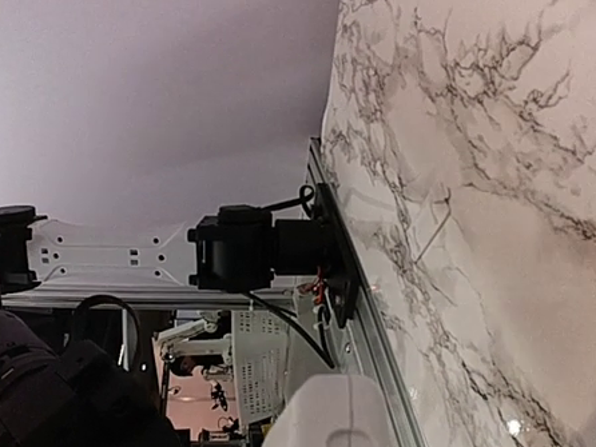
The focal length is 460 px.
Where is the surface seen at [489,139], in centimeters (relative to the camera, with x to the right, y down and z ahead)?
(9.1, -4.1, 20.4)

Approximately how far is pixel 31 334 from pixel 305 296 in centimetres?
46.6

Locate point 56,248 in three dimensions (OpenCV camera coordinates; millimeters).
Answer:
(-254, 24, 441)

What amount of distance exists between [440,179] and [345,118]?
0.794ft

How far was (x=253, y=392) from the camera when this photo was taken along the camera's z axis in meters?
0.912

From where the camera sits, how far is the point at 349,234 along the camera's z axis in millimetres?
456

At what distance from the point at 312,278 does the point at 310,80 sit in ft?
0.889

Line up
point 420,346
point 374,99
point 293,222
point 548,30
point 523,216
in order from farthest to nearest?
point 293,222 → point 374,99 → point 420,346 → point 523,216 → point 548,30

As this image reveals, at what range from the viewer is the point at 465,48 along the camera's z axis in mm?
224

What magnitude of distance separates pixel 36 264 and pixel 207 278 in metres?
0.191

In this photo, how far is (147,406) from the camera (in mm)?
146

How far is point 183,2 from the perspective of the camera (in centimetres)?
53.5

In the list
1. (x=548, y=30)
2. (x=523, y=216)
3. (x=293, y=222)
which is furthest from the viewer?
(x=293, y=222)

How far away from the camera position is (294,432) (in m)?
0.062

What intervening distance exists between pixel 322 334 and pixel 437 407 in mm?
299

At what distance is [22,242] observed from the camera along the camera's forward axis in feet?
1.424

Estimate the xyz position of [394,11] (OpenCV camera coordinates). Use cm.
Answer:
(7.4, -16.5, 32.7)

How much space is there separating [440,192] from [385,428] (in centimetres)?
20.6

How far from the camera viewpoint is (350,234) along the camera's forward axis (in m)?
0.456

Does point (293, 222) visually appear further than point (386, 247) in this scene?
Yes

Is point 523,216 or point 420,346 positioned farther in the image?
point 420,346

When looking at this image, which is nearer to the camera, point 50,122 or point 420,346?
point 420,346

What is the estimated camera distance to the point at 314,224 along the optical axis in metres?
0.496
